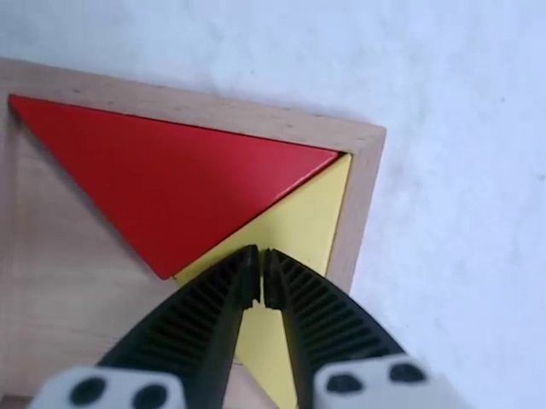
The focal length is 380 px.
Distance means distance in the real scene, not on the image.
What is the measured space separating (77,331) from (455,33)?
16.0cm

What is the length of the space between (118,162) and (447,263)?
0.388 ft

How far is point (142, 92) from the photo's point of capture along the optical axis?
4.50 inches

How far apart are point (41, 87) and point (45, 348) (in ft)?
0.279

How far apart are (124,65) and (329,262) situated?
3.56 inches

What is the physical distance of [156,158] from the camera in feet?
0.387

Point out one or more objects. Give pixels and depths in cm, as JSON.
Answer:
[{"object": "red triangle", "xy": [171, 179], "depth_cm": 12.0}, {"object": "wooden tray", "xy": [363, 196], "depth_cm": 12.9}]

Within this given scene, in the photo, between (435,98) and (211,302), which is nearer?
(211,302)

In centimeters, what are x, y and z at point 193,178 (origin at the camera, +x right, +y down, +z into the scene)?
(-2.8, -0.8, 12.1)

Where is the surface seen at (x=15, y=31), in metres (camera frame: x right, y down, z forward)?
(-0.078, -0.051, 0.111)

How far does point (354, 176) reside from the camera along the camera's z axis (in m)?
0.127

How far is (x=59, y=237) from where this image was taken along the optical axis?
0.123 metres

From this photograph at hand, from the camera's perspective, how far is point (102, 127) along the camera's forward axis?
11.4 centimetres

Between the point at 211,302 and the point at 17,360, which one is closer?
the point at 211,302

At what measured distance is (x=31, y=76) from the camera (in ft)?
0.367

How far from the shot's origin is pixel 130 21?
114 mm

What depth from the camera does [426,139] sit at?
0.131 m

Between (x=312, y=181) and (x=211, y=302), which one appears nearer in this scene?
(x=211, y=302)
